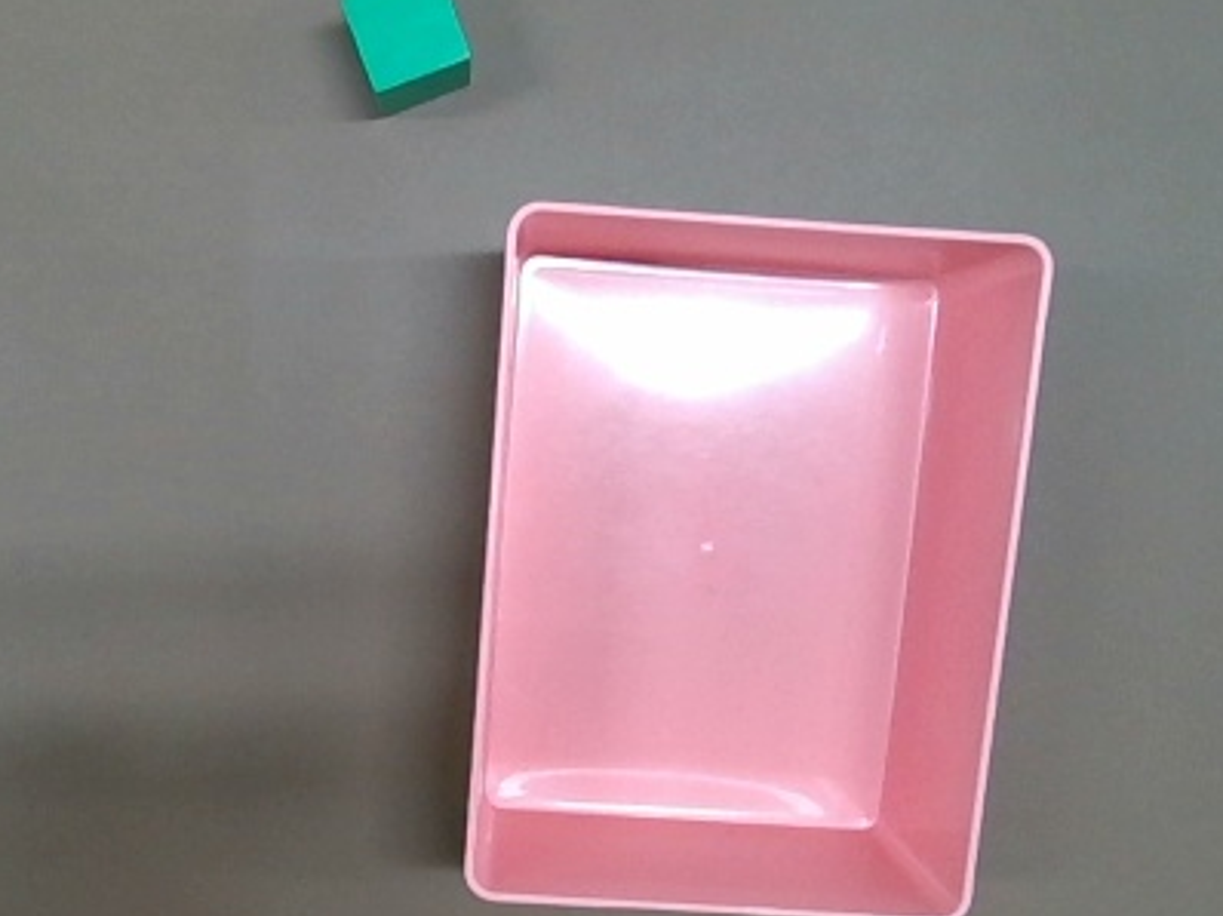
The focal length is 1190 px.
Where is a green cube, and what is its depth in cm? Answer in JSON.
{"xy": [410, 38], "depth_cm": 56.1}
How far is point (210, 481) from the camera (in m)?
0.641
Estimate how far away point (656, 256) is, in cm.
60.0
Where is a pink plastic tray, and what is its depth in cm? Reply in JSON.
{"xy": [766, 419], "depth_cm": 63.2}
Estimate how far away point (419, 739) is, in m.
0.661
